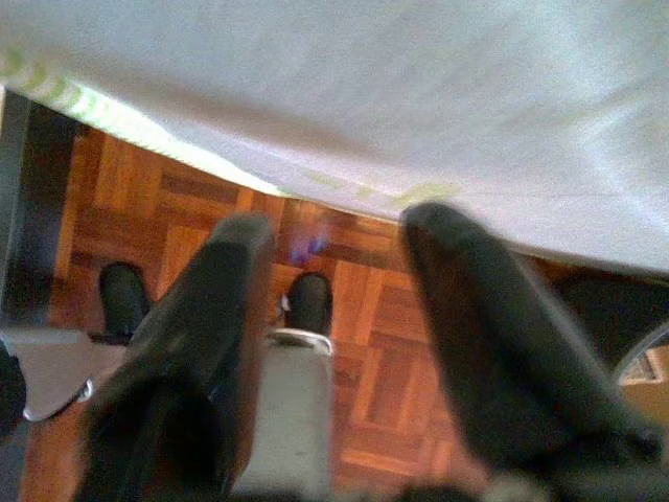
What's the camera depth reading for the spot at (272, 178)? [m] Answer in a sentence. I'd estimate 0.229 metres.
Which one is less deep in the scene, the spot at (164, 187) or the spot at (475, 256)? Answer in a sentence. The spot at (475, 256) is closest.
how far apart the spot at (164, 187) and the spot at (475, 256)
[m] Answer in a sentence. It comes to 0.662 metres.
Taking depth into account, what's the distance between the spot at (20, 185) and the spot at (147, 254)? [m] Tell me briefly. 0.190 metres
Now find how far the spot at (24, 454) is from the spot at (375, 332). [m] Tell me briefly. About 0.612 metres, straight-line.
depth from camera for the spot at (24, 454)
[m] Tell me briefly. 0.697 metres, roughly.
